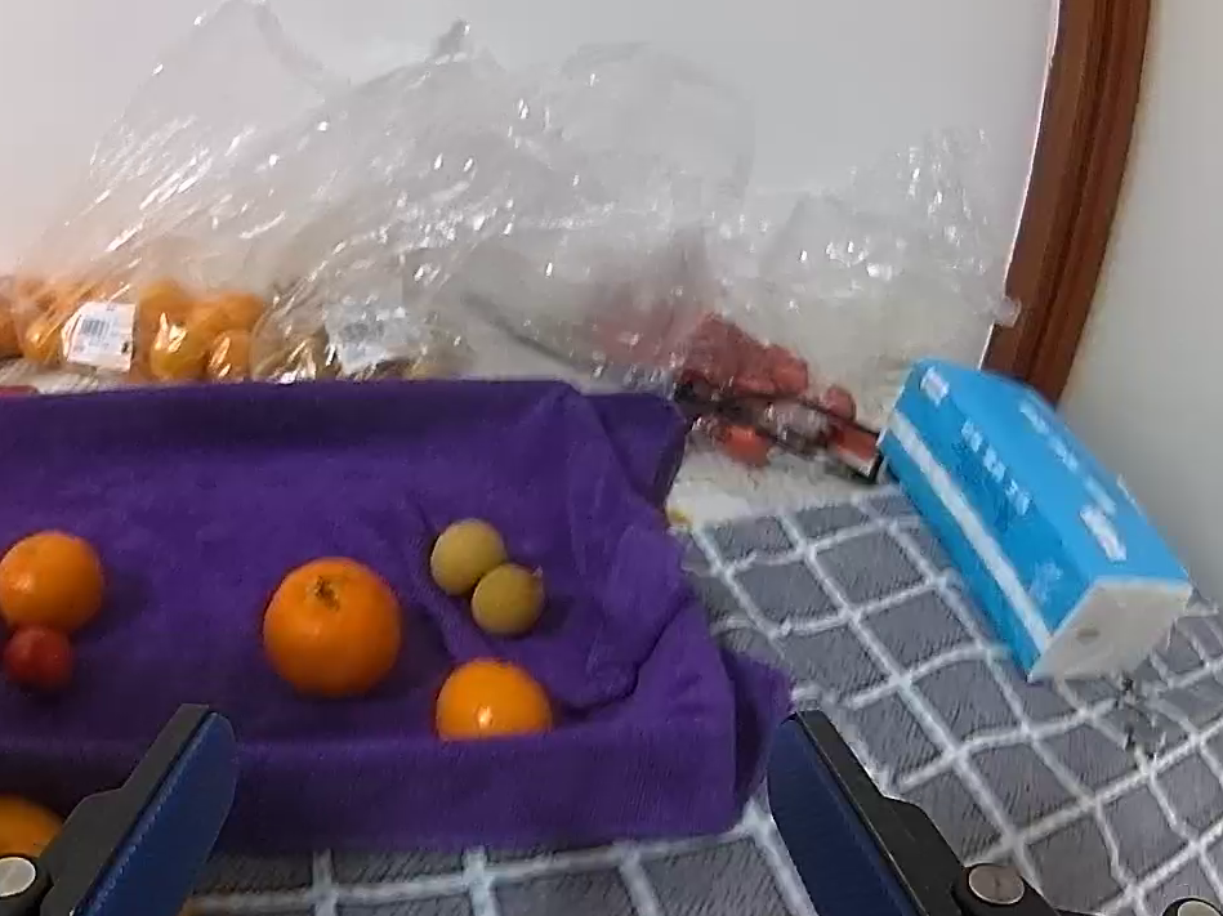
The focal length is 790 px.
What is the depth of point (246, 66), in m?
0.354
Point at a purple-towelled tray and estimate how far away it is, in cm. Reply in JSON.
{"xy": [204, 492], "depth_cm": 32.8}
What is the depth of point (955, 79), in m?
0.438
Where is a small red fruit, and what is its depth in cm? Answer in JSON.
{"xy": [39, 655], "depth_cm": 22.1}
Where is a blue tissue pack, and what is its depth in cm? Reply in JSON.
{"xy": [1070, 567], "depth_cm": 23.9}
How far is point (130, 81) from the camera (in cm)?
41.4
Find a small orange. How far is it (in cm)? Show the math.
Pixel: (483, 696)
Edges: (436, 702), (544, 692)
Apparent span = sqrt((544 - 436)^2 + (702 - 692)^2) = 108 px
Physical span: about 3.1 cm
Distance from the camera = focal length * physical span / apparent span = 790 * 3.1 / 108 = 22.7 cm
